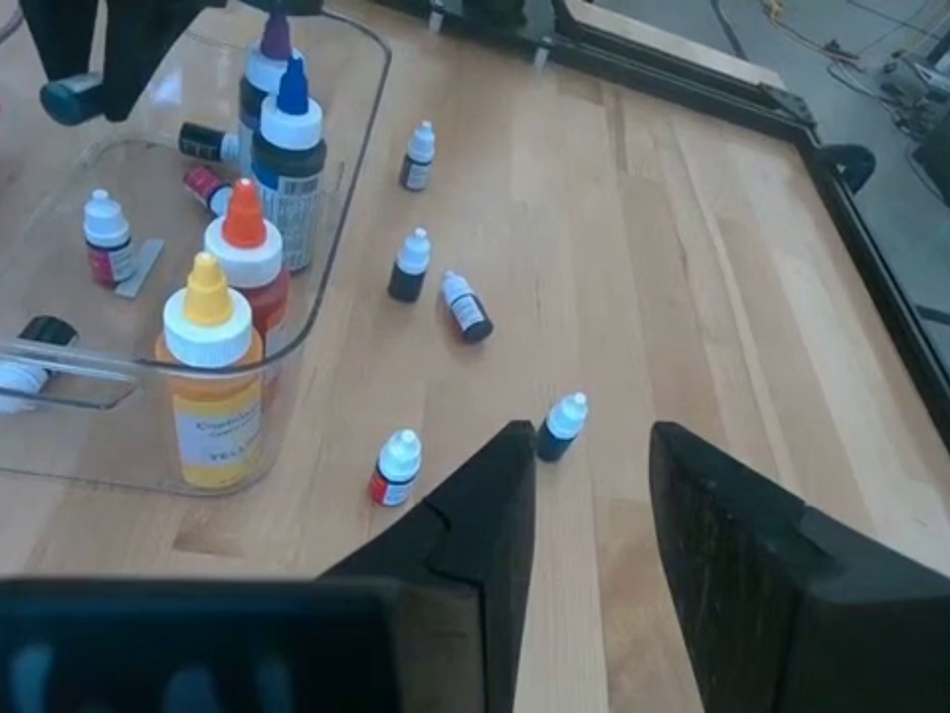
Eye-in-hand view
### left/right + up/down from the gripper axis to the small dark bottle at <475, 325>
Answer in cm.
Left 4.2 centimeters / down 5.6 centimeters

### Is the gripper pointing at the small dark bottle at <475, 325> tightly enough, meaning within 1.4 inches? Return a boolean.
False

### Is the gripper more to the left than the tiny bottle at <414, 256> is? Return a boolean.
False

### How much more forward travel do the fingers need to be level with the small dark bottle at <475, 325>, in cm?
About 25.0 centimeters

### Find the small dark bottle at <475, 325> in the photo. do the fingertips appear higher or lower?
Lower

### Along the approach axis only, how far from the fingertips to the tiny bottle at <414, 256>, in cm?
About 25.7 centimeters

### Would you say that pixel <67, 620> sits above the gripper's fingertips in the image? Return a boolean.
False

